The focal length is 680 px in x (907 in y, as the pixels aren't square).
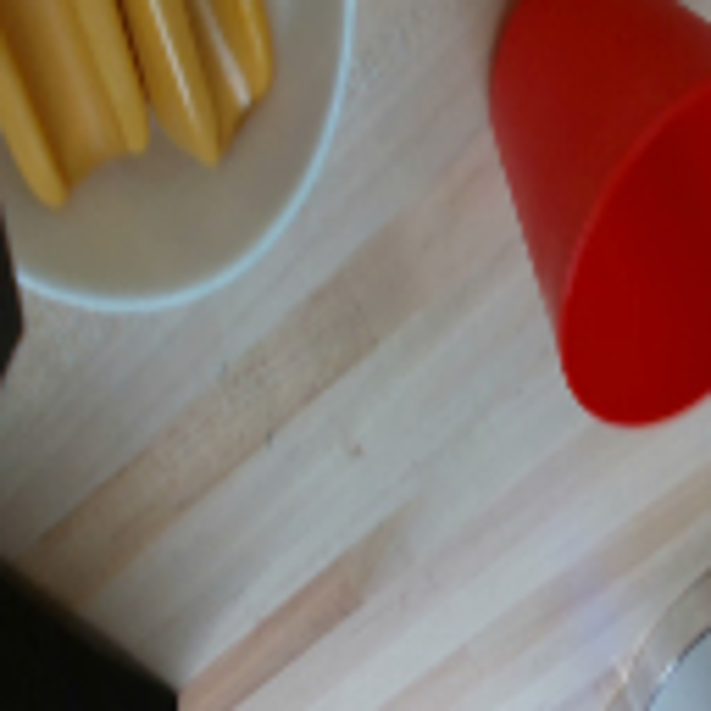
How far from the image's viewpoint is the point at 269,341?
272mm

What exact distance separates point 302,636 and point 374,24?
25.2 centimetres

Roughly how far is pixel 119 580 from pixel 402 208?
18.6cm

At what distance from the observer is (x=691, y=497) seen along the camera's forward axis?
390 millimetres

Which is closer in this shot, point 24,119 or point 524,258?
point 24,119

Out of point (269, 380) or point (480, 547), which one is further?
point (480, 547)

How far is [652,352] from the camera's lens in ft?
0.72

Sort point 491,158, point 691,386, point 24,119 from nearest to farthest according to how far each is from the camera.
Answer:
point 24,119, point 691,386, point 491,158

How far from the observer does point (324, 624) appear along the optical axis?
37.5cm

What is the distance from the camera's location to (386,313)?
0.912ft

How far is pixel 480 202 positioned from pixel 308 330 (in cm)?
7.7

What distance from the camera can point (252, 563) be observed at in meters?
0.34

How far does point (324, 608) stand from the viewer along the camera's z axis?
1.207ft

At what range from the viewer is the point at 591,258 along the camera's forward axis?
237 millimetres

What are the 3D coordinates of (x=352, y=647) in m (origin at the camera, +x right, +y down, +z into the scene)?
(-0.002, 0.125, 0.392)

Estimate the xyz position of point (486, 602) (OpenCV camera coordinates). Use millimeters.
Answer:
(75, 108, 398)

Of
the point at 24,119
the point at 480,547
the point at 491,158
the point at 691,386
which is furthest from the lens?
the point at 480,547

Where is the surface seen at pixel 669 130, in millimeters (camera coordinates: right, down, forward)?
(105, -56, 233)

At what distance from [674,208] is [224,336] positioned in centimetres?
16.4

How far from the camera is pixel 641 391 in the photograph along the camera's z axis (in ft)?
0.70

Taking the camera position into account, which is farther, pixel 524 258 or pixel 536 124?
pixel 524 258

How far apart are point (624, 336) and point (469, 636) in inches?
9.14
